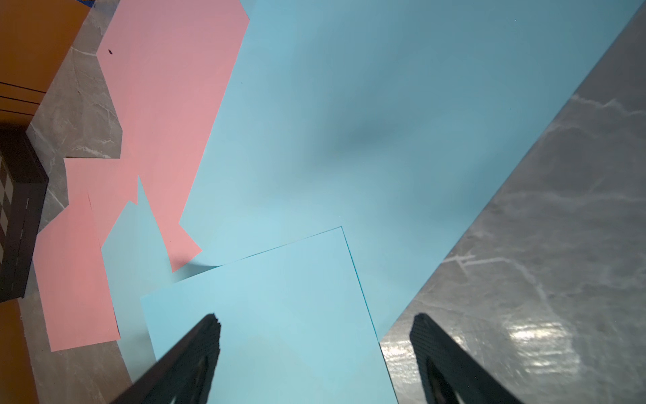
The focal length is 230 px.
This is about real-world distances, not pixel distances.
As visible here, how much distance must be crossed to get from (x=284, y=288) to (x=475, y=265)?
13.7cm

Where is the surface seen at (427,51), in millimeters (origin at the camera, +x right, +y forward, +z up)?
(67, 135, 82)

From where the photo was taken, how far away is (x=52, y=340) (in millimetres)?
440

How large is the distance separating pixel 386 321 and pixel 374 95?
0.142 metres

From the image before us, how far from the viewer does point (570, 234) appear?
11.2cm

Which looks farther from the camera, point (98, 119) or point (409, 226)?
point (98, 119)

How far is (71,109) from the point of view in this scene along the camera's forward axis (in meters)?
0.348

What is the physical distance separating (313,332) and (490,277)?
128 mm

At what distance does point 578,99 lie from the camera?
109mm

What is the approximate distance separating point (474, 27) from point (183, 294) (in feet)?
1.054

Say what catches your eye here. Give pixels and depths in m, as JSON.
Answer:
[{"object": "light-blue sheets", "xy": [279, 314], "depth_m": 0.194}]

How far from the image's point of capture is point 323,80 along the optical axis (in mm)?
165

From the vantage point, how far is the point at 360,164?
0.157 meters

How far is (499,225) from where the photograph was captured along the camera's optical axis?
12.5 cm

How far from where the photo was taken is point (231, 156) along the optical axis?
20.8cm

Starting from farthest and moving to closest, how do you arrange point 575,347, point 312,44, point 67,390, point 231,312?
point 67,390, point 231,312, point 312,44, point 575,347

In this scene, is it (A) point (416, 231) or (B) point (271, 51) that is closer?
(A) point (416, 231)

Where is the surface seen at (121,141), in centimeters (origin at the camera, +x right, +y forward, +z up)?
(-25.0, 29.0, 6.6)
